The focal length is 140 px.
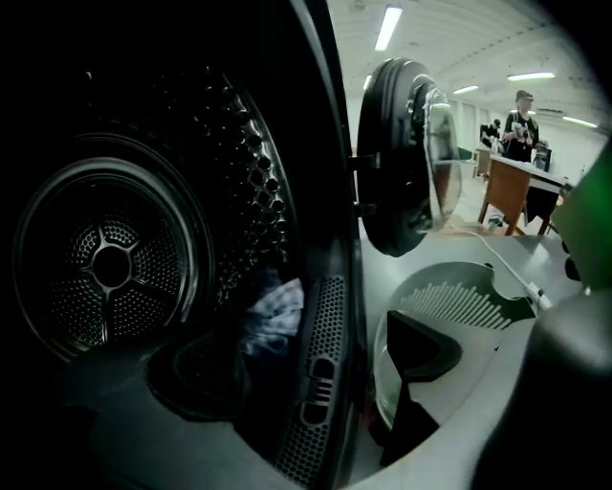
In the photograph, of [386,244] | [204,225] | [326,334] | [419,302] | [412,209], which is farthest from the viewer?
[204,225]

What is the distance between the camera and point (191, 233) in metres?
0.351

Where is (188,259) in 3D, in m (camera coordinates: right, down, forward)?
(-0.346, 0.043, 0.345)

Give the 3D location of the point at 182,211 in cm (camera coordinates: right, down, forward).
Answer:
(-35.2, -9.1, 32.0)

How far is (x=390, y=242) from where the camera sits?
25.3 centimetres

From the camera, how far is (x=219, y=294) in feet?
1.329

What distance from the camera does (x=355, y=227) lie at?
0.205 metres

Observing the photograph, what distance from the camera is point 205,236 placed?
389mm

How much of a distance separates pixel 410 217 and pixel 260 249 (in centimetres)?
33.2

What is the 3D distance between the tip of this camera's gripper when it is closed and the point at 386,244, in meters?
0.209

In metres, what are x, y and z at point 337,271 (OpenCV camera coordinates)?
(0.042, 0.040, 0.216)

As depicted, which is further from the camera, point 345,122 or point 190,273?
point 190,273

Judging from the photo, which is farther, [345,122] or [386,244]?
[386,244]

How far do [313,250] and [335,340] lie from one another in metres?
0.133

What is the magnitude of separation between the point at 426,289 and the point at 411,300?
0.143 ft

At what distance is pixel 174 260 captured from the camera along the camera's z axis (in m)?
0.317

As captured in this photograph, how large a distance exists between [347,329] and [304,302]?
0.237ft

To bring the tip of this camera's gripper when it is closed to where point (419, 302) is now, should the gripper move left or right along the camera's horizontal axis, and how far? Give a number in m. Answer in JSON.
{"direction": "right", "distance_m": 0.272}

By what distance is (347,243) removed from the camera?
0.670 ft

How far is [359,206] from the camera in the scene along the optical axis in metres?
0.195

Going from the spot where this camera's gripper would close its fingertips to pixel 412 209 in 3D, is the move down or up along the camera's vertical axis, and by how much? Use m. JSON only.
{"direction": "up", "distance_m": 0.112}

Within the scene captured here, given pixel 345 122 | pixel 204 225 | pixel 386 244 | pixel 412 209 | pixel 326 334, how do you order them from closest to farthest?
pixel 345 122, pixel 326 334, pixel 412 209, pixel 386 244, pixel 204 225

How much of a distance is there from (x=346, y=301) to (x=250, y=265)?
275 mm

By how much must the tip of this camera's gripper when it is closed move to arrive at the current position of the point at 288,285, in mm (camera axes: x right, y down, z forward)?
(-42, 12, 114)

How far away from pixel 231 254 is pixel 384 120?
1.487 feet

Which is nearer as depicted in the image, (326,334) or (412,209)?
(326,334)

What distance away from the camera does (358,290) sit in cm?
23.7
